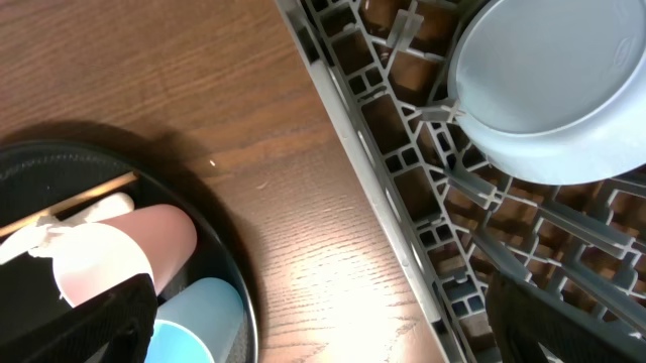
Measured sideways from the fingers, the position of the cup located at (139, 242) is 12 cm left.
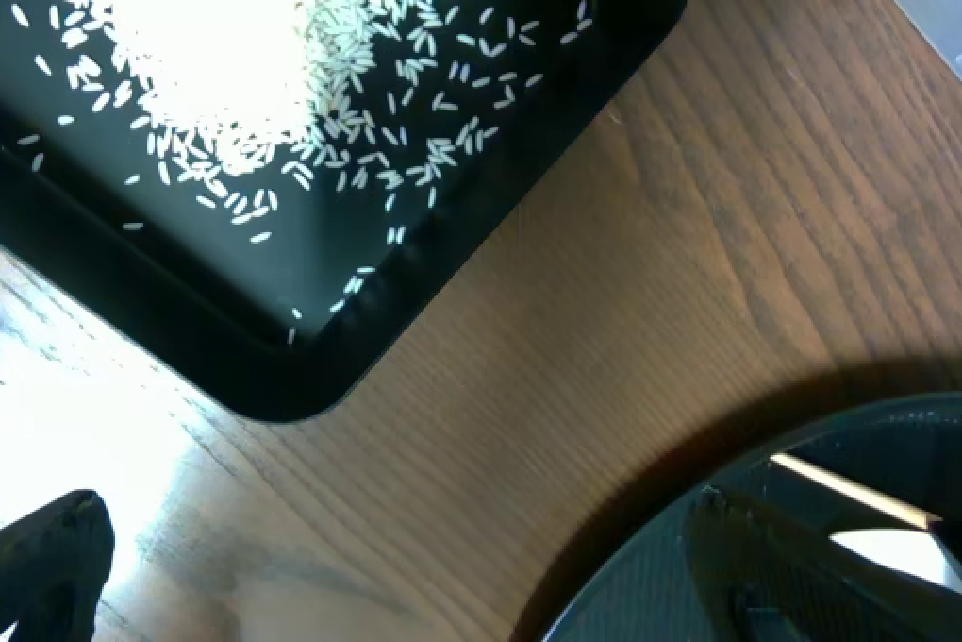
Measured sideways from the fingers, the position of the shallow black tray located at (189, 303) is 7 cm left.
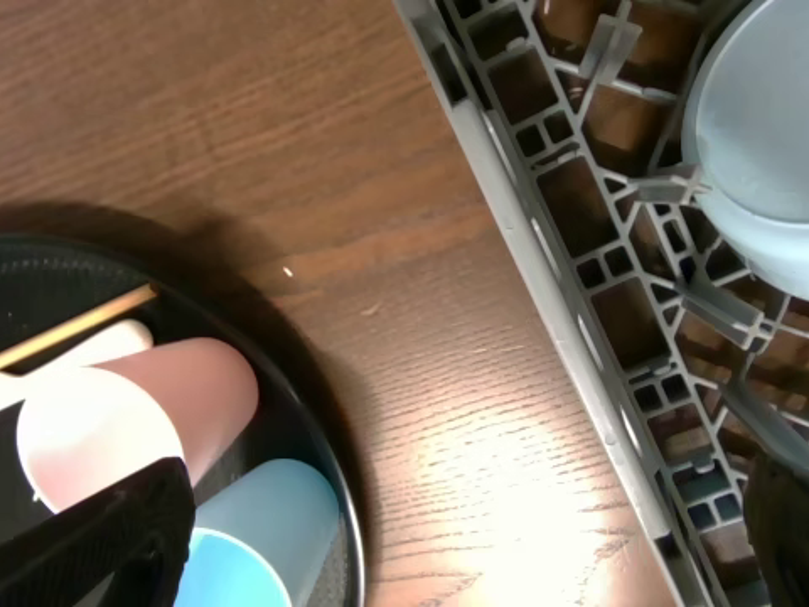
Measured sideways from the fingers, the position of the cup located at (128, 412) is 15 cm left.
